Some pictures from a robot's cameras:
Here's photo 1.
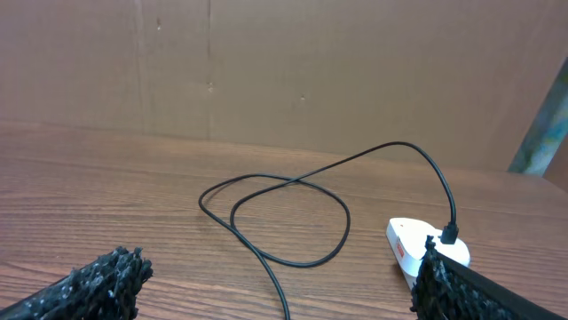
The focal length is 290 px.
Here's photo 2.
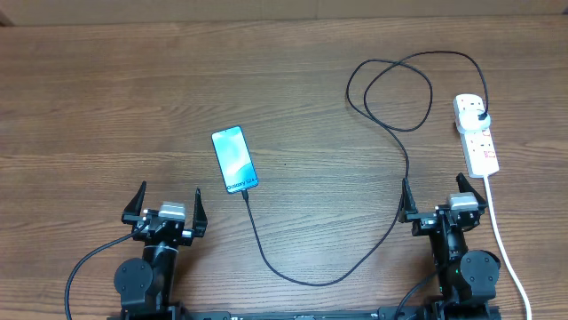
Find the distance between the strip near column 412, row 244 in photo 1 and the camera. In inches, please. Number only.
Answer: 12.0
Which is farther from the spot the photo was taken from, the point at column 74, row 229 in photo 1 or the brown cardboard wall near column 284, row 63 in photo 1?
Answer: brown cardboard wall near column 284, row 63 in photo 1
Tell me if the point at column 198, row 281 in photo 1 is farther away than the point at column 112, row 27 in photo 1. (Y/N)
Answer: N.
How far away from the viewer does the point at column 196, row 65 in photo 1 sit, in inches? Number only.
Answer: 22.8
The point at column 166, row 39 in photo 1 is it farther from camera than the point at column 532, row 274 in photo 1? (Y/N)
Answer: Y.
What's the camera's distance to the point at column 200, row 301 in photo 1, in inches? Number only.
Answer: 11.1
